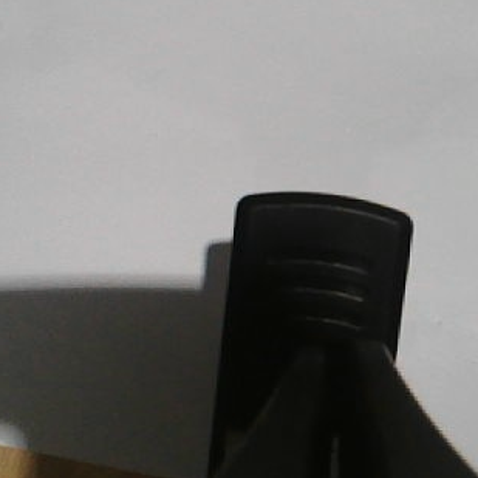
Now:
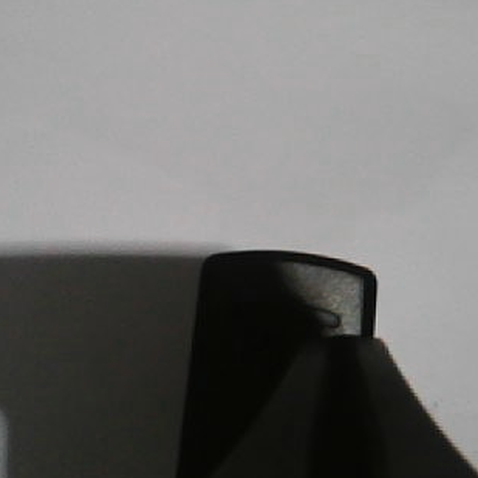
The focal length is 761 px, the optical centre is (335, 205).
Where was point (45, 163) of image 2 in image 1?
[110, 119]
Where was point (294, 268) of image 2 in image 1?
moved
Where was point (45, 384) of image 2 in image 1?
[109, 298]
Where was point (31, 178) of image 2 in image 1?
[99, 131]
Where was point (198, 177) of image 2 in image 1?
[238, 133]
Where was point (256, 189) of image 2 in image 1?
[286, 145]
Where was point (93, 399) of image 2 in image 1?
[149, 312]
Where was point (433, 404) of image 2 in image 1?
[437, 328]
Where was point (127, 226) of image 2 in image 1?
[178, 173]
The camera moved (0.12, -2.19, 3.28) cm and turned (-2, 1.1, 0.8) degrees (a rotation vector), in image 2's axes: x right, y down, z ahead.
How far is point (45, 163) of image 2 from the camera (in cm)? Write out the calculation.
Same point in image 1: (110, 119)
Lens distortion: small
With the camera's turn undone = (110, 119) rotated by (2, -1.1, -0.8) degrees = (92, 95)
Parallax in y = 95 - 163 = -68 px
Pixels from centre = 95 - 205 = -110 px
Depth = (focal length * move down - pixels from centre * move ahead) / parallax = (761 * (-2.19) - (-110) * 3.28) / (-68) = (-1666.59 - (-360.8)) / (-68) = -1305.79 / (-68) = 19.2 cm
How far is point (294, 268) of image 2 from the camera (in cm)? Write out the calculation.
Same point in image 1: it moved, so can't triangulate
Depth ≈ 13.2 cm
